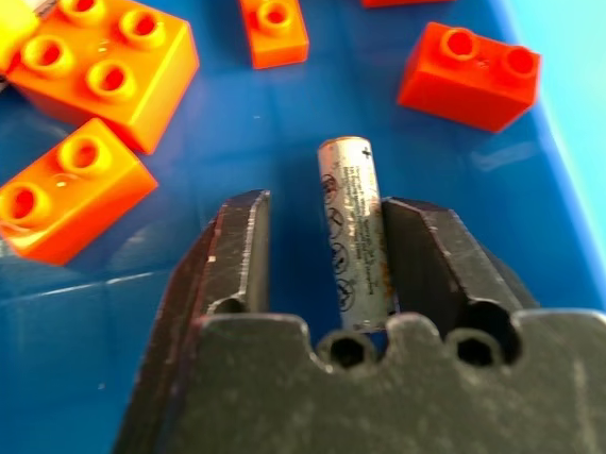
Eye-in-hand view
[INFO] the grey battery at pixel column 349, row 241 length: 5 cm
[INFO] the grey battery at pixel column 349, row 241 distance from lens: 11 cm
